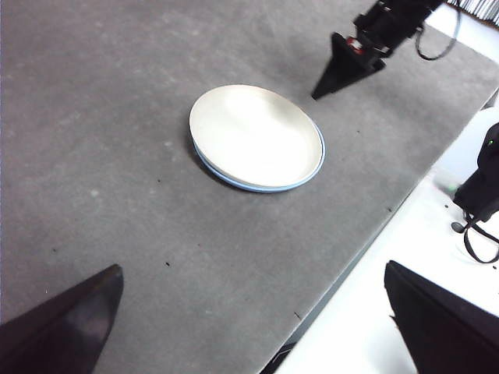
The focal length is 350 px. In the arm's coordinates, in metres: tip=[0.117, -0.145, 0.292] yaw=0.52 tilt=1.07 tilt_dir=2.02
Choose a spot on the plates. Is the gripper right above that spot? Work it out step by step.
Plates: pixel (257, 136)
Going straight down, the gripper lands: below the picture
Gap right in the picture ≈ 0.036 m
Gap up in the picture ≈ 0.361 m
Picture right, in the arm's axes = (cos(yaw), sin(yaw)) = (cos(0.52), sin(0.52)) = (0.868, 0.497)
Picture up, in the arm's axes = (-sin(yaw), cos(yaw)) = (-0.497, 0.868)
Move = gap right · picture right + gap up · picture up = 0.036 · (0.868, 0.497) + 0.361 · (-0.497, 0.868) = (-0.148, 0.331) m
Target = tip + move = (0.117, -0.145) + (-0.148, 0.331) = (-0.031, 0.186) m
Length of the move = √((-0.148)² + 0.331²) = 0.363 m
Lined up (within 0.02 m)? 0.363 ≥ 0.02, so no
